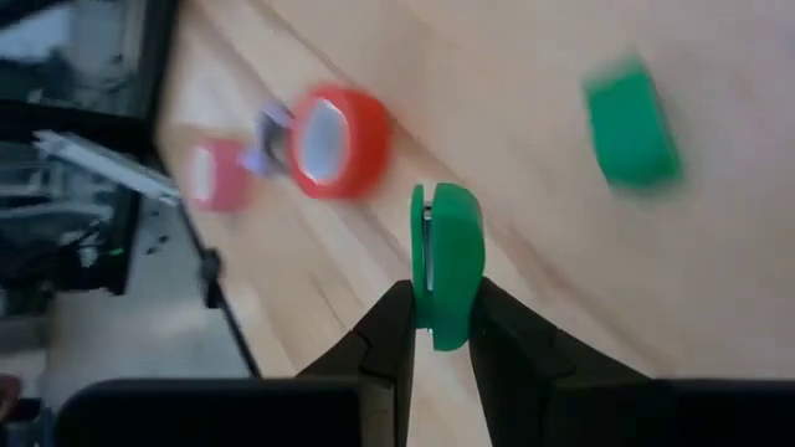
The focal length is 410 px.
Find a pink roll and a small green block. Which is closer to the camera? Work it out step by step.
Pink roll: at (219, 175), depth: about 31.9 cm
Small green block: at (634, 142), depth: about 11.3 cm
Comparison: 11.3 < 31.9
Closer to the camera: small green block
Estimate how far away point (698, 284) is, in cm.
12.0
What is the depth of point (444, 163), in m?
0.188
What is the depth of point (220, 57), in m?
0.361
